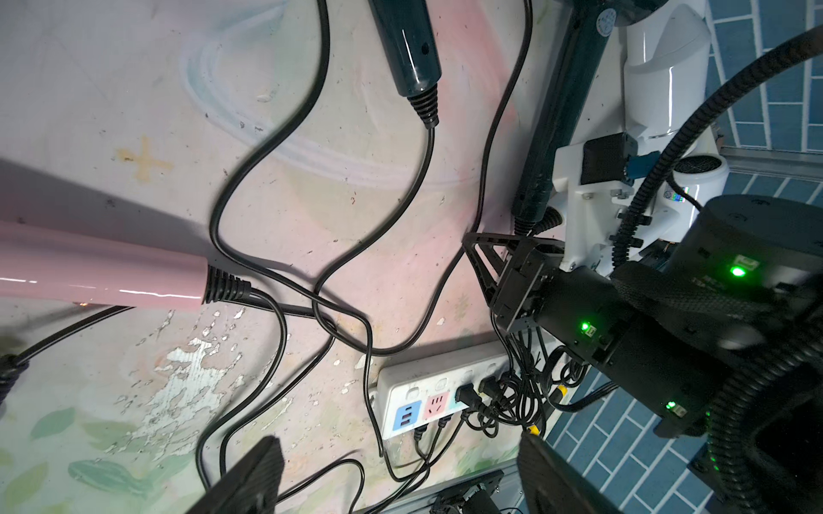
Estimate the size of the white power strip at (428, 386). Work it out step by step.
Physical size: about 18.6 cm
Opposite edges: (373, 408), (507, 356)
Apparent size = sqrt((507 - 373)^2 + (408 - 356)^2) = 144 px
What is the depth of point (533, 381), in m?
0.377
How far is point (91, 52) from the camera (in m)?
0.138
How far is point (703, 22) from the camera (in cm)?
26.8
